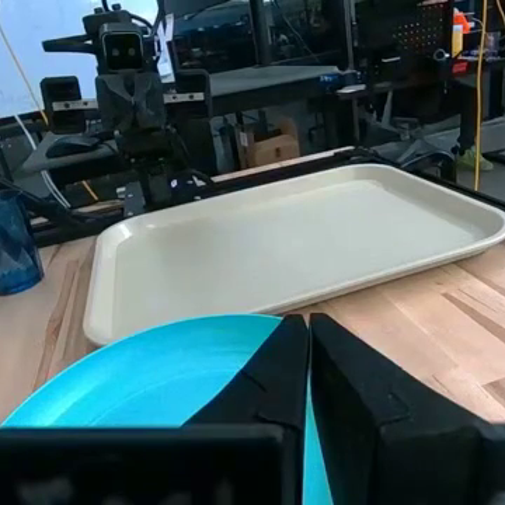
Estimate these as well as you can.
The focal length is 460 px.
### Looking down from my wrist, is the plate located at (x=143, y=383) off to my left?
yes

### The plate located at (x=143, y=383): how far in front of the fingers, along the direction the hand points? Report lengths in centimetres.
Close to 19.0 cm.

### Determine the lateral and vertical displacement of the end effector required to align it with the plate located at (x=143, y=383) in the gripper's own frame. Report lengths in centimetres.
The gripper should go 10.4 cm left and 15.8 cm down.

